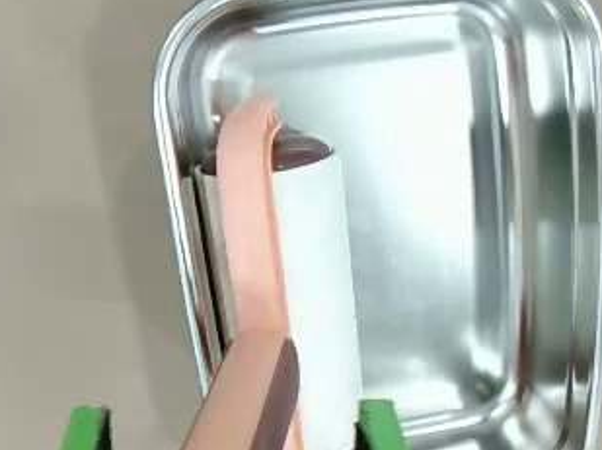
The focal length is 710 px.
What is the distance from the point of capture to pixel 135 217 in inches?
9.51

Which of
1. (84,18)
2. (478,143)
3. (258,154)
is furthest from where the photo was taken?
(478,143)

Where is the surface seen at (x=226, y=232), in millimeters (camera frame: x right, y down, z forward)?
(-20, 2, 189)

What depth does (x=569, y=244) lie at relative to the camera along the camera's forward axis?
22.2cm

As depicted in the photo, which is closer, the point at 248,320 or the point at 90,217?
the point at 248,320

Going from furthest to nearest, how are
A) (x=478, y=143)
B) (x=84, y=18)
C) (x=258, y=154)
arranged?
(x=478, y=143)
(x=84, y=18)
(x=258, y=154)

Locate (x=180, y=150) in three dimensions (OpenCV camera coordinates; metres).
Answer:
(-0.032, -0.020, 0.189)

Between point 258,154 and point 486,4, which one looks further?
point 486,4

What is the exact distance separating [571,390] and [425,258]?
72 mm

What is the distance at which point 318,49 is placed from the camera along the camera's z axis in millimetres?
230

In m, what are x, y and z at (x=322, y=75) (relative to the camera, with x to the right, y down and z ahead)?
(0.008, -0.050, 0.233)

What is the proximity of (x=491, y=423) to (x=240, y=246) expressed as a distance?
0.465 ft

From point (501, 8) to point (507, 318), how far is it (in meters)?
0.116

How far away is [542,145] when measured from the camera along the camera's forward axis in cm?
23.2

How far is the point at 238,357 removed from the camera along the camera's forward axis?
175 mm

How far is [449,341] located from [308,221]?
99 millimetres

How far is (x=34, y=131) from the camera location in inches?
9.02

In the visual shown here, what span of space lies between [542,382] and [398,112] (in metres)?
0.115

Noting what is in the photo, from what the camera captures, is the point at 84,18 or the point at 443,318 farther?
the point at 443,318

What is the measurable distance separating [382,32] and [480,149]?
2.15 inches

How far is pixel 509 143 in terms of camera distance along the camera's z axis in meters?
0.244

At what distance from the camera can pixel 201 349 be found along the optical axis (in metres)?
0.204

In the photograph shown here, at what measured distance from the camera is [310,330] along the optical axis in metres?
0.208
